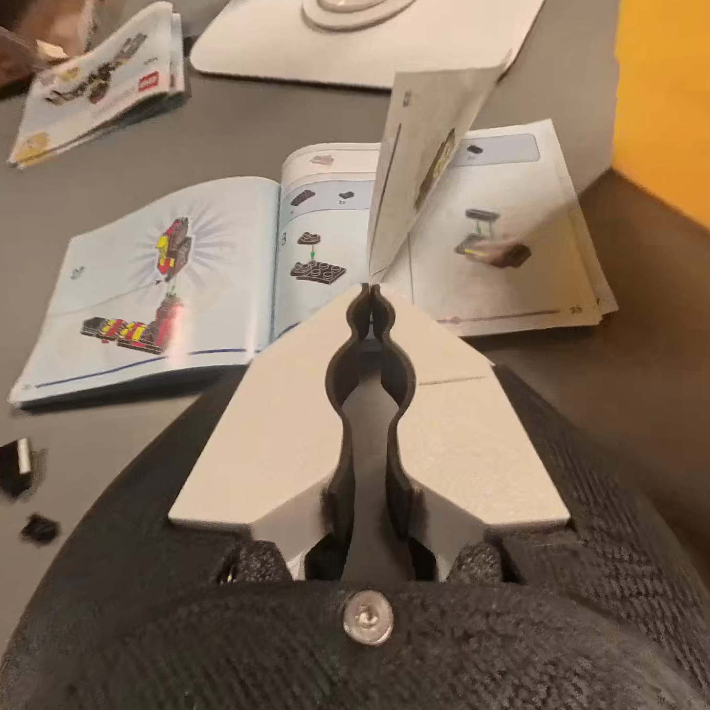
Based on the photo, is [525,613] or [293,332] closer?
[525,613]

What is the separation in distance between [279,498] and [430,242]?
0.14m

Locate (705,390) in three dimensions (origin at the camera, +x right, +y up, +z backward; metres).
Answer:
(0.110, -0.011, -0.128)

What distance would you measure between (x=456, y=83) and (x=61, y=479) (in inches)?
8.99

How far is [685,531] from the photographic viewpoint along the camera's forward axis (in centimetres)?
11.9

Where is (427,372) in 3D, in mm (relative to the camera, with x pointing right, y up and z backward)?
(17, -3, -94)

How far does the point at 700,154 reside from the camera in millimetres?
122

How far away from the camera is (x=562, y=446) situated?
0.251ft

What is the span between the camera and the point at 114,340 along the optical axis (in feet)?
0.66

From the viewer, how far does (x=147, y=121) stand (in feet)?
0.91

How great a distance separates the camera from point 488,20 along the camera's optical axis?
0.695 ft

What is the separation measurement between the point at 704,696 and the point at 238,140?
0.28 metres

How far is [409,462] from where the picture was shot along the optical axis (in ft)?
0.25

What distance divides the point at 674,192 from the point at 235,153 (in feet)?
0.71

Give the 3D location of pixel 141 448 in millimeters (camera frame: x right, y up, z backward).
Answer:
(-90, -38, -186)

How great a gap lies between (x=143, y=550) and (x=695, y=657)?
2.85 inches

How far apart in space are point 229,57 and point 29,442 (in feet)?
0.84

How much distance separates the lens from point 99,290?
0.22m

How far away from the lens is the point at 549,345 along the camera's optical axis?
14.8 centimetres
